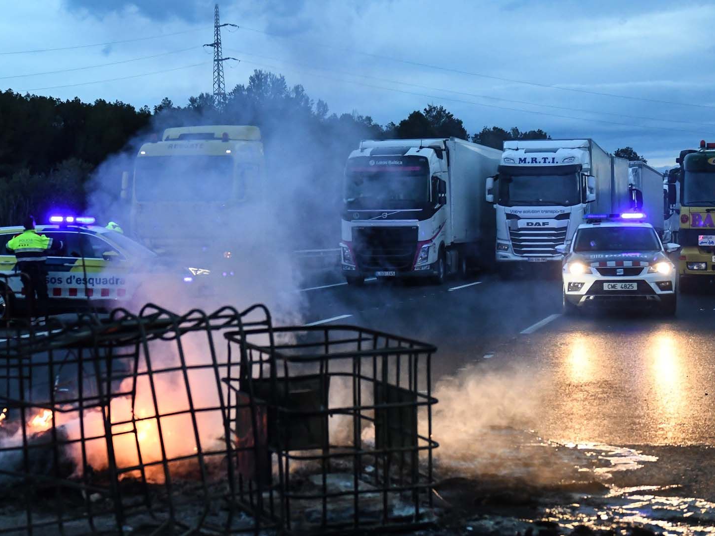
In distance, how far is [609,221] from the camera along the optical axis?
688 inches

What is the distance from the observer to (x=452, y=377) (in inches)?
367

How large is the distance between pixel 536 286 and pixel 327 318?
10.5 meters

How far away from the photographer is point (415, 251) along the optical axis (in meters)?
22.9

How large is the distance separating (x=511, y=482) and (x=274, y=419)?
186 centimetres

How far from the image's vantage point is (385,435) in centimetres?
507

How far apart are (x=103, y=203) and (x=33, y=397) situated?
14937mm

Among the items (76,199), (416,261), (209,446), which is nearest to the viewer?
(209,446)

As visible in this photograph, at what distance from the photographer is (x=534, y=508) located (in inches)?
203

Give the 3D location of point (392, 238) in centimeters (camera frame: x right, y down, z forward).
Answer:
(84, -72, 2311)

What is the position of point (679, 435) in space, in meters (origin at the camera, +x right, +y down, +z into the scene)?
(2.36, 1.24, 7.02)

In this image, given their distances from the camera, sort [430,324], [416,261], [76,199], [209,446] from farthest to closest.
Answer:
[76,199]
[416,261]
[430,324]
[209,446]

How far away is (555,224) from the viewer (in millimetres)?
24823

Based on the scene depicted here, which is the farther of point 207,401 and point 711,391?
point 711,391

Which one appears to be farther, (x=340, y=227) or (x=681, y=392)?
(x=340, y=227)

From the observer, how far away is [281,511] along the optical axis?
429cm

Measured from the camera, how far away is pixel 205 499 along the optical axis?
396 cm

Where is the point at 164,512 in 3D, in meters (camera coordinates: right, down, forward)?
(-1.00, 1.27, 4.87)

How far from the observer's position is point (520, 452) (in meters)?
6.41

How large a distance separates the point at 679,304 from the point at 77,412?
13937mm

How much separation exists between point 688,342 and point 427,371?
8.89m

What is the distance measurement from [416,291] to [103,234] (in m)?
9.51

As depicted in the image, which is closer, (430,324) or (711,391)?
(711,391)
